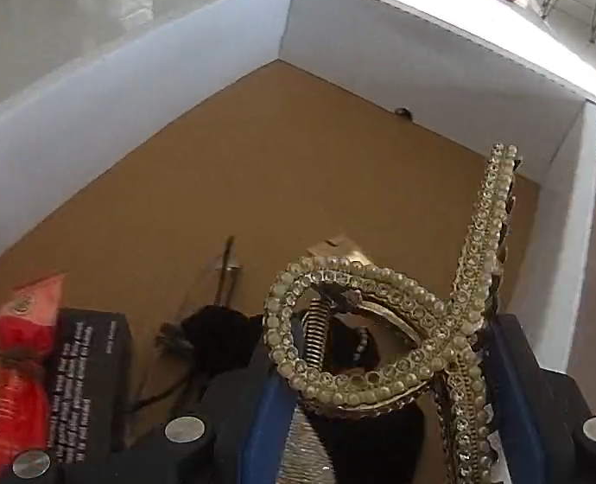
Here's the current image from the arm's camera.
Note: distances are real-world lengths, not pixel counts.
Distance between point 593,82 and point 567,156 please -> About 183.9 cm
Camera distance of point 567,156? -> About 36.1 cm
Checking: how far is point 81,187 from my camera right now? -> About 36.1 cm
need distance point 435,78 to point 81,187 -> About 30.4 cm
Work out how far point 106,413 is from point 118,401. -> About 1.3 cm
